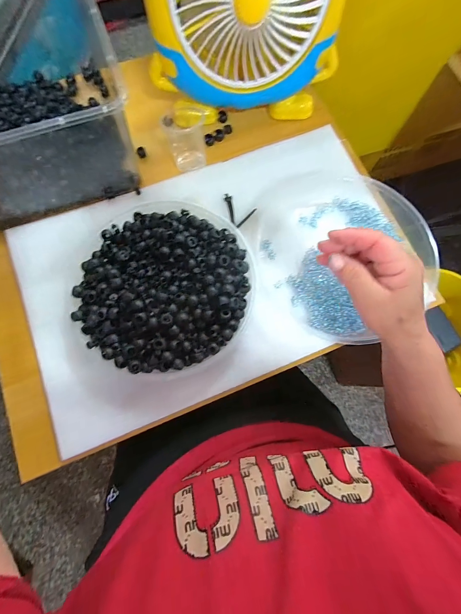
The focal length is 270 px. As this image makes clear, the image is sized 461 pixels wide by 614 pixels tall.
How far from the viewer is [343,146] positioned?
1.417 feet

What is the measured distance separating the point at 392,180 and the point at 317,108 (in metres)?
0.618

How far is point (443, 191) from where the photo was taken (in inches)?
34.06

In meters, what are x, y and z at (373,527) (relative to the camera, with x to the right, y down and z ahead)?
(0.099, 0.152, 0.187)

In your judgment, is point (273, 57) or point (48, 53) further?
point (48, 53)

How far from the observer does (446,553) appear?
0.175m

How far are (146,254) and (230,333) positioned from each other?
14.6 cm

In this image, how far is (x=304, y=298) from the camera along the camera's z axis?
36.3 centimetres

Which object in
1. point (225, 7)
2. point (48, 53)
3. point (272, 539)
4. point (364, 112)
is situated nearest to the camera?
point (272, 539)

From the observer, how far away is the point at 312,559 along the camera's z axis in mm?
181

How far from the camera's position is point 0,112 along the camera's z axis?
428 millimetres

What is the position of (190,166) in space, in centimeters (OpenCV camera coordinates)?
(-6.4, -22.3, 43.0)

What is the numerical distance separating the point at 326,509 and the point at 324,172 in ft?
1.398

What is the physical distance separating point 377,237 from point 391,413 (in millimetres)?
215

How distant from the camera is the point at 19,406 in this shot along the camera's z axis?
1.134ft

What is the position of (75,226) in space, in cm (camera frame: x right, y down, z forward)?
(-21.6, -11.3, 38.0)

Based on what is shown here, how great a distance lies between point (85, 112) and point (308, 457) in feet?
1.304

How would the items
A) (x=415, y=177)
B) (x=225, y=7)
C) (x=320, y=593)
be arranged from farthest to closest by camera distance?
(x=415, y=177)
(x=225, y=7)
(x=320, y=593)

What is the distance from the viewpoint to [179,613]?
15.6 cm

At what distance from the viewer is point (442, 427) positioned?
0.890 ft

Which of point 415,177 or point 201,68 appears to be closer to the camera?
point 201,68

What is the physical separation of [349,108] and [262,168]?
0.518m
